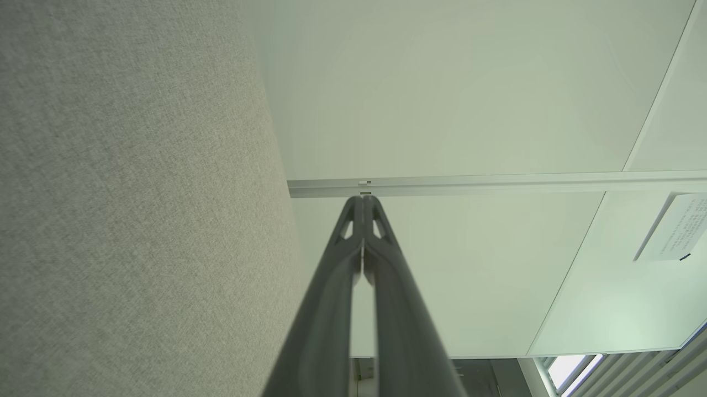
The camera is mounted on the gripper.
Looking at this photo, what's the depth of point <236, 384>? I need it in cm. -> Depth: 26.1 cm.
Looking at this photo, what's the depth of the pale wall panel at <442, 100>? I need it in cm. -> Depth: 66.2 cm.
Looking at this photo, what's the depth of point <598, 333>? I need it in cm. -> Depth: 108.0 cm.
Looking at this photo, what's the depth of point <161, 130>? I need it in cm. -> Depth: 18.0 cm.
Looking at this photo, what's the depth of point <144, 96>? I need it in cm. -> Depth: 16.8 cm.
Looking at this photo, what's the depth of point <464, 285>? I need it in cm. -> Depth: 101.5 cm.
